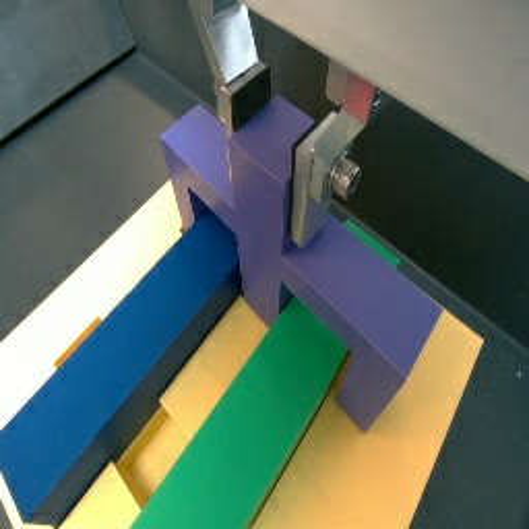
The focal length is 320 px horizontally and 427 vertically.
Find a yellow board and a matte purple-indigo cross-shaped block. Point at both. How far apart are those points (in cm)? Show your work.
Yellow board: pixel (108, 505), depth: about 16.4 cm
Matte purple-indigo cross-shaped block: pixel (387, 323), depth: about 12.8 cm
Gap in the image plane: about 14.9 cm
Depth gap = 16.4 - 12.8 = 3.6 cm
Distance = sqrt(gap in the image plane^2 + depth gap^2) = sqrt(14.9^2 + 3.6^2) = 15.3 cm
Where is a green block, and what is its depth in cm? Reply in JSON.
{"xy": [234, 461], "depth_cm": 14.7}
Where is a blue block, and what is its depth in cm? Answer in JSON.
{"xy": [94, 406], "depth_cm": 15.9}
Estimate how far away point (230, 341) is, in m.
0.20
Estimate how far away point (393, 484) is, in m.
0.17
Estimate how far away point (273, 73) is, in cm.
29.7
